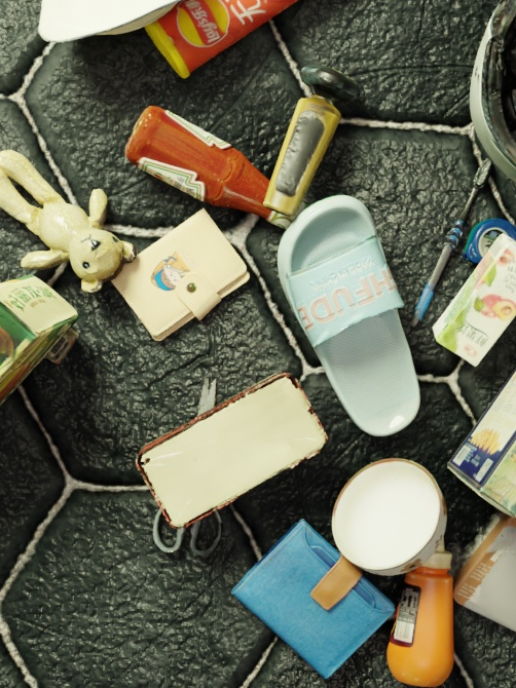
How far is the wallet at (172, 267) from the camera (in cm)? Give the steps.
Endpoints: (134, 312), (230, 242)
Real span: about 11.6 cm
Span in pixels = sqrt((230 - 134)^2 + (312 - 242)^2) = 119 px
Focal length: about 940 px
Depth = focal length * real span / span in pixels = 940 * 11.6 / 119 = 91.6 cm
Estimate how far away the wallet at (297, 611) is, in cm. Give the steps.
Endpoints: (266, 554), (362, 644)
Real span: about 13.1 cm
Span in pixels = sqrt((362 - 266)^2 + (644 - 554)^2) = 132 px
Depth = focal length * real span / span in pixels = 940 * 13.1 / 132 = 93.3 cm
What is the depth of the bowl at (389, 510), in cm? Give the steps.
Endpoints: (388, 458), (388, 576)
Real span: about 11.5 cm
Span in pixels = 576 - 458 = 118 px
Depth = focal length * real span / span in pixels = 940 * 11.5 / 118 = 91.6 cm
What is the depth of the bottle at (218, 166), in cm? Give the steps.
Endpoints: (131, 134), (292, 220)
Real span: about 17.6 cm
Span in pixels = sqrt((292 - 131)^2 + (220 - 134)^2) = 183 px
Depth = focal length * real span / span in pixels = 940 * 17.6 / 183 = 90.4 cm
